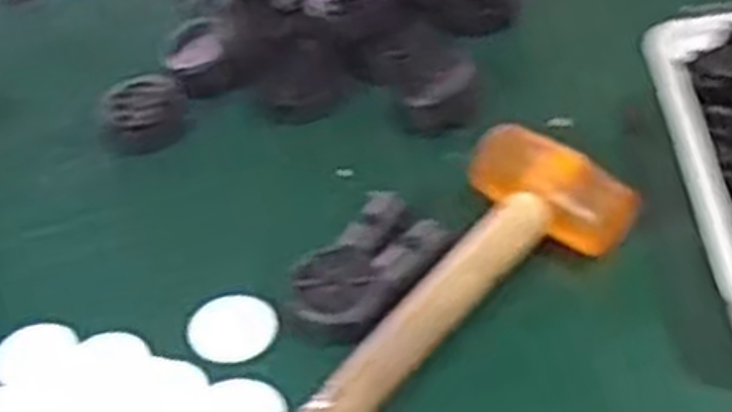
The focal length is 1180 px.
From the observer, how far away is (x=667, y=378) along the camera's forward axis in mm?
669

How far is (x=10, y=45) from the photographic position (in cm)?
92.3

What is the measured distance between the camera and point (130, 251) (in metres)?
0.76

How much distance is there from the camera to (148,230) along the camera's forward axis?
768 millimetres

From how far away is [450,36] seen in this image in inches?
32.76

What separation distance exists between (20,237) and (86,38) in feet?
0.68

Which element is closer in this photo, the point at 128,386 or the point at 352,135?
the point at 128,386

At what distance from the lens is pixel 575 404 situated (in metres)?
0.67

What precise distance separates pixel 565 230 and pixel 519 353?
0.08m

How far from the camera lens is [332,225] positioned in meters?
0.75

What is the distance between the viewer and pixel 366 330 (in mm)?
686

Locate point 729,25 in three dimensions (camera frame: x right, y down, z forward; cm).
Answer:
(22.5, -11.2, 74.0)

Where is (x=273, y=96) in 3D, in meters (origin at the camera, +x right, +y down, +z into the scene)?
(-0.065, -0.077, 0.827)

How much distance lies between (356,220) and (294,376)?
104 mm

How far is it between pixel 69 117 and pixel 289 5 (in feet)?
0.58

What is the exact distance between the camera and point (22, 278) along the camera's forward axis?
2.460 feet

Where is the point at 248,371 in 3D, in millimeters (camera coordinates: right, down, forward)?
(-69, 97, 690)

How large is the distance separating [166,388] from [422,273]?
16.5 cm

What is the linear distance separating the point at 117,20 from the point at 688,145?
0.46 metres

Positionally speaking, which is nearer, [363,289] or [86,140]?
[363,289]

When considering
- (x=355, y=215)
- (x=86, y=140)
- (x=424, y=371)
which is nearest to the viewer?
(x=424, y=371)

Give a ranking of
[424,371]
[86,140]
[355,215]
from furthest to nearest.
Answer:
1. [86,140]
2. [355,215]
3. [424,371]

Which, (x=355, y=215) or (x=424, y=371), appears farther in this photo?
(x=355, y=215)
